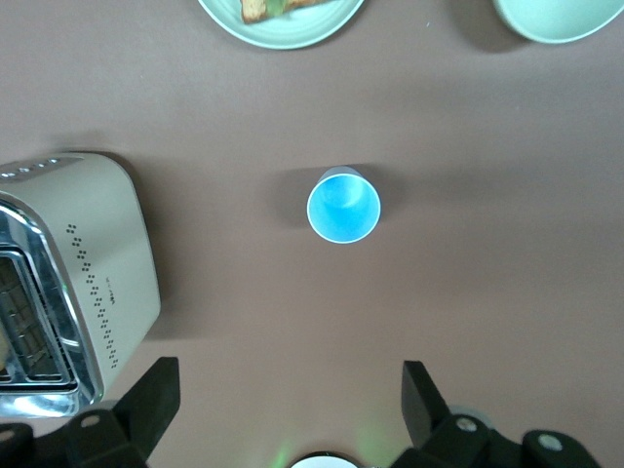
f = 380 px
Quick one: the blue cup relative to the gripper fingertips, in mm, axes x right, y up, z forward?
46, 107, 312
